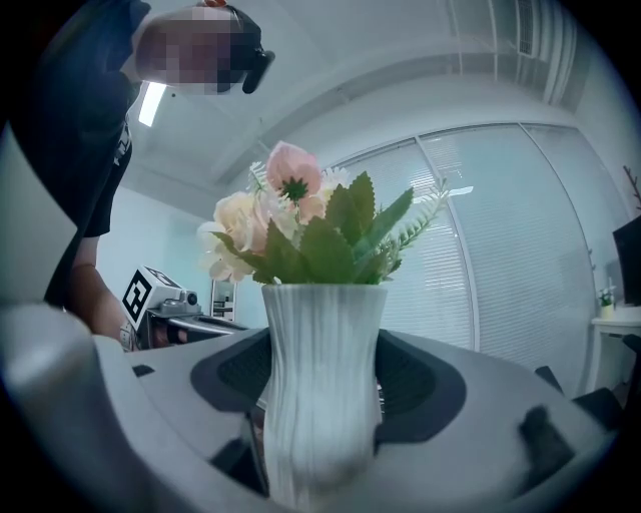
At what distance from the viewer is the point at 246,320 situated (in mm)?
1431

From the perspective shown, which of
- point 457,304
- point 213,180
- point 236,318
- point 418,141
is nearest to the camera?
point 457,304

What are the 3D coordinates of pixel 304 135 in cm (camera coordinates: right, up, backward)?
(-20.4, 149.0, -157.7)

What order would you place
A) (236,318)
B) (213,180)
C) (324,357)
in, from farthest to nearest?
(213,180)
(236,318)
(324,357)

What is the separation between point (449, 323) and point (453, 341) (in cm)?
10.4

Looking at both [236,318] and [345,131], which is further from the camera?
[236,318]

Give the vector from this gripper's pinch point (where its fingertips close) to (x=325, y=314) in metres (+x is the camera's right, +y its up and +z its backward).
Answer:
(0.009, 0.027, 0.042)

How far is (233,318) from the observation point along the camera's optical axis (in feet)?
5.039

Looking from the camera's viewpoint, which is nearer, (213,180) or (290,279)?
(290,279)

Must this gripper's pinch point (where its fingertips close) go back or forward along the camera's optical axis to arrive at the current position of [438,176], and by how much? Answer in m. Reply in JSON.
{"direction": "forward", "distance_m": 0.664}

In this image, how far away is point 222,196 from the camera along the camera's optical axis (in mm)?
2552

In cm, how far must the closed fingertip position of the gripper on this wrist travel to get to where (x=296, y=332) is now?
4.3

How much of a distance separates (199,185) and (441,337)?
3705 millimetres

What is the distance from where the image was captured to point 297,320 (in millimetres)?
67

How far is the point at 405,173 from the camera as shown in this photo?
913 millimetres

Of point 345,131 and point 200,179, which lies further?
point 200,179

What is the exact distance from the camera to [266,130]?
163.0 cm

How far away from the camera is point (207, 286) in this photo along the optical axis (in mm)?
2016

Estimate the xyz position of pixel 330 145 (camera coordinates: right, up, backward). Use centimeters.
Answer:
(8.6, 110.9, -132.2)

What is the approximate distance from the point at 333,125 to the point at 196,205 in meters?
2.547

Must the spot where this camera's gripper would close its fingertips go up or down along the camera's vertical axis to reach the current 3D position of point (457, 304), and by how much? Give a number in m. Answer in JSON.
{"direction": "down", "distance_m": 0.203}

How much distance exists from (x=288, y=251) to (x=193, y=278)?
2678 millimetres

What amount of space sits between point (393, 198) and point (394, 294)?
0.623 metres

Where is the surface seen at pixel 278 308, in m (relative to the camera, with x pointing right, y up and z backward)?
(-0.021, -0.026, -0.071)

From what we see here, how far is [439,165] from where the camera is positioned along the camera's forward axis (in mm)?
782

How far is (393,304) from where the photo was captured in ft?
2.665

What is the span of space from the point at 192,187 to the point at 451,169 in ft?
11.807
